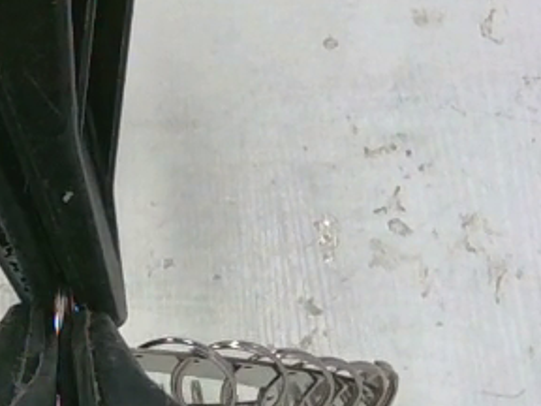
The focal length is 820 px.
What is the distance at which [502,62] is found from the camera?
0.434m

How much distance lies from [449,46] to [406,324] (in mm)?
143

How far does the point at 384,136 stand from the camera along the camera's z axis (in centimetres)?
41.6

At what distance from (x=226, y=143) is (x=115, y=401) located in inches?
12.49

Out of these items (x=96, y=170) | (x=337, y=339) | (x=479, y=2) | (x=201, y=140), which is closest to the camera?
(x=96, y=170)

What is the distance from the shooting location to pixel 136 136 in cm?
40.5

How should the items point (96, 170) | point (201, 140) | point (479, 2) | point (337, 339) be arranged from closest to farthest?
point (96, 170), point (337, 339), point (201, 140), point (479, 2)

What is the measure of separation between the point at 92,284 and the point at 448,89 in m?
0.314

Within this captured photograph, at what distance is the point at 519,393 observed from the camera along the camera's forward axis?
1.248 ft

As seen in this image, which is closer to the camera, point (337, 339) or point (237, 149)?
point (337, 339)

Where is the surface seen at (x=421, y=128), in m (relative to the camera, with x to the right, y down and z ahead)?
(0.069, -0.035, 0.419)

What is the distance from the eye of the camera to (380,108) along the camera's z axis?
0.421 metres

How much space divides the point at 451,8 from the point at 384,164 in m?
0.092

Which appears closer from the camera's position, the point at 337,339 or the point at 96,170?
the point at 96,170

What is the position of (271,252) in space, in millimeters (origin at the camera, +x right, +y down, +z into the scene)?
(-1, 23, 391)

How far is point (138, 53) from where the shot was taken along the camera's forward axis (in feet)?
1.379

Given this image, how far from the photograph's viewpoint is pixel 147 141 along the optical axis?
0.404 meters

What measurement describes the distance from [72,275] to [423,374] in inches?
10.45

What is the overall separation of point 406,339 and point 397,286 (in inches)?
0.94

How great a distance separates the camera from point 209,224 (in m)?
0.393

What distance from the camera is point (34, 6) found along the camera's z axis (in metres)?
0.115

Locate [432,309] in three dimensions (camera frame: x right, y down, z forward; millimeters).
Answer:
(69, 48, 389)
